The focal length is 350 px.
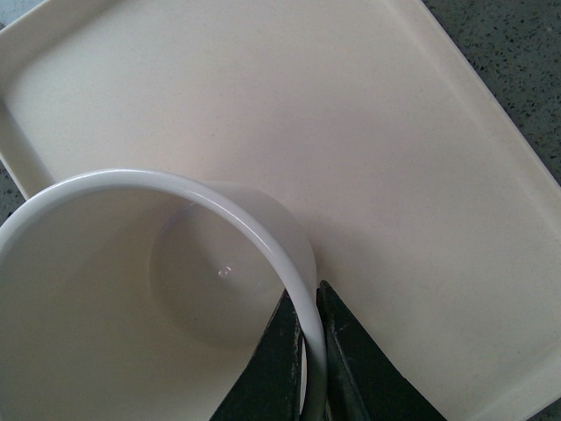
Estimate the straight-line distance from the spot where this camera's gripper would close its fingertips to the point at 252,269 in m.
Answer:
0.079

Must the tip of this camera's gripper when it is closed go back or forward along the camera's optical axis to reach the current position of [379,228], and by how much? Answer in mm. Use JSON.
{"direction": "forward", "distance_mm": 82}

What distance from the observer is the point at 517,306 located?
0.179 meters

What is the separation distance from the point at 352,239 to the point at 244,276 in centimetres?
5.9

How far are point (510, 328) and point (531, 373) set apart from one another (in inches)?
0.91

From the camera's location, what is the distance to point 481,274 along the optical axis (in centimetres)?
18.0

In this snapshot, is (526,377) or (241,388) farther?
(526,377)

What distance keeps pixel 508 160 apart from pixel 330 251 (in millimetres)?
106

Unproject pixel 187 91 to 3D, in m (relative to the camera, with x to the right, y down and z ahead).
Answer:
(-0.051, -0.066, 0.188)

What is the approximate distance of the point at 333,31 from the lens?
0.189 m

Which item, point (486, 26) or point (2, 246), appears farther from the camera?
point (486, 26)

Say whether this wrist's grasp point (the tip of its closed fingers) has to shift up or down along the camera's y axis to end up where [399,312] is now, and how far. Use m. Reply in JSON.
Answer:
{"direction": "down", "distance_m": 0.028}

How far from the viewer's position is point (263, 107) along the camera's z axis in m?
0.187

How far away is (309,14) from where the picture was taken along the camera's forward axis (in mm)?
190

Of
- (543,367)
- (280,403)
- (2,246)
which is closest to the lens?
(280,403)

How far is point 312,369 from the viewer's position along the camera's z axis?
77mm

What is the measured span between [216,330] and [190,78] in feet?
0.438

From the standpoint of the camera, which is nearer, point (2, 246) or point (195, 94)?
point (2, 246)

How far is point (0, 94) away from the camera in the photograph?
0.617ft

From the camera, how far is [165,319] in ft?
0.549

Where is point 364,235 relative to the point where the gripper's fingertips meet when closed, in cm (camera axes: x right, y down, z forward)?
(3.6, -1.2, 8.2)

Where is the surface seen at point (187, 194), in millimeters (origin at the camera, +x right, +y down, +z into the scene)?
(-20, -4, 76)

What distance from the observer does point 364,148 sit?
0.185 metres

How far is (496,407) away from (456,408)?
0.74 inches

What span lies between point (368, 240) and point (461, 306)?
59 millimetres

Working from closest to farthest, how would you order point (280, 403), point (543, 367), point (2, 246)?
point (280, 403), point (2, 246), point (543, 367)

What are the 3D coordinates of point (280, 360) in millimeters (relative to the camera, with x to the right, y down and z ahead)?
(0, 28, 68)
